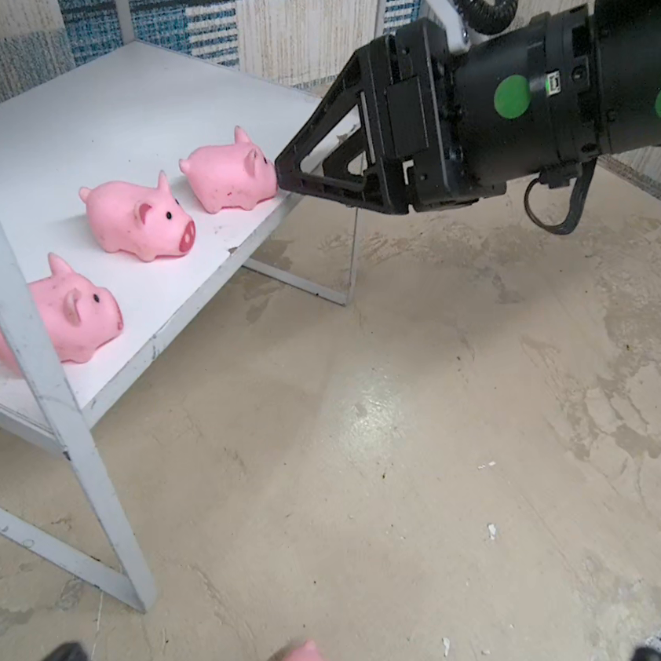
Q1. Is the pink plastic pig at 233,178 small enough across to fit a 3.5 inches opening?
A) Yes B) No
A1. A

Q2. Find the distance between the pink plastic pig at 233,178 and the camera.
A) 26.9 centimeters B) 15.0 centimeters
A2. A

